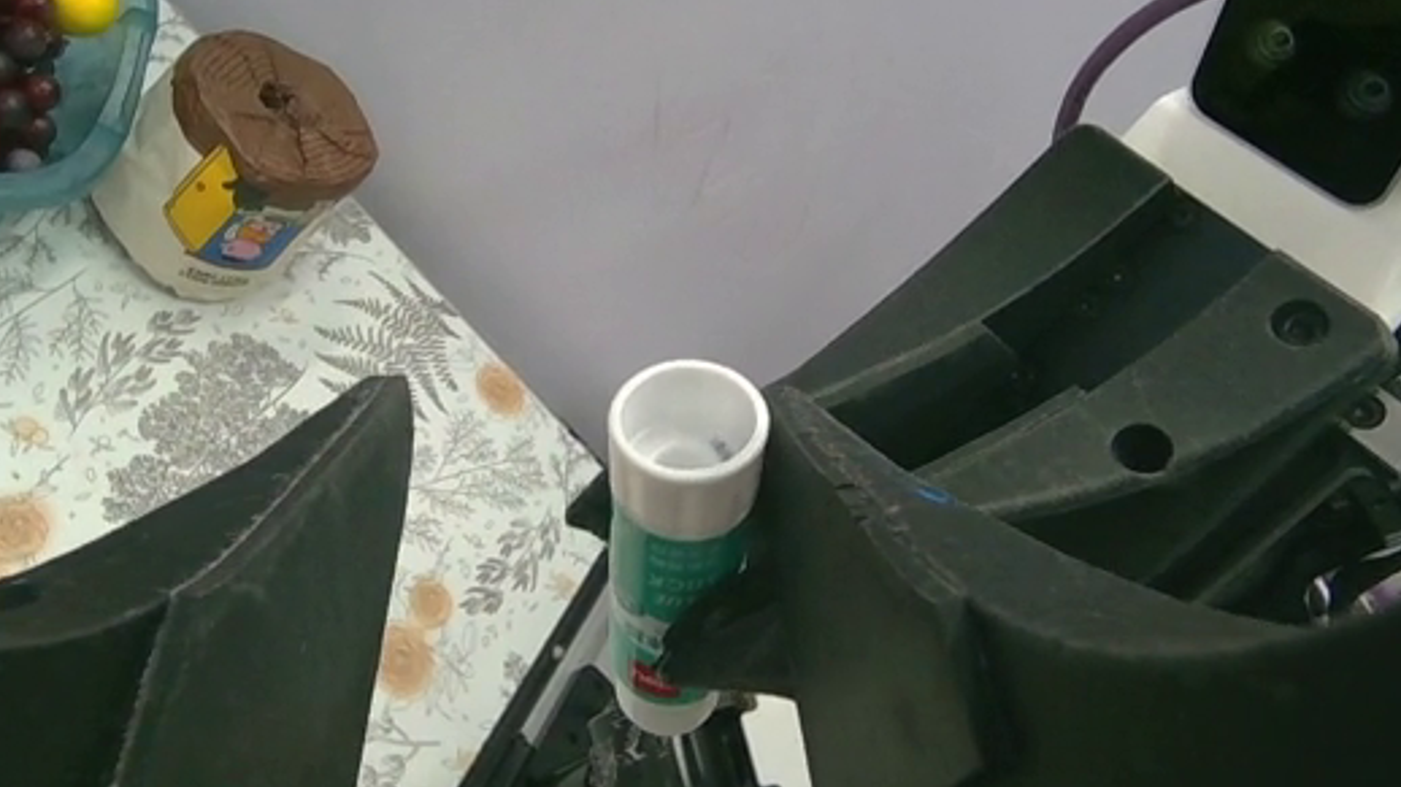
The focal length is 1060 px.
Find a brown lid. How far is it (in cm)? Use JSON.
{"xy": [290, 123], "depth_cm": 57.1}
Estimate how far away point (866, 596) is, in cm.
9.1
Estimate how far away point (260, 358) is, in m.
0.62
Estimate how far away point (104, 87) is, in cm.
56.2
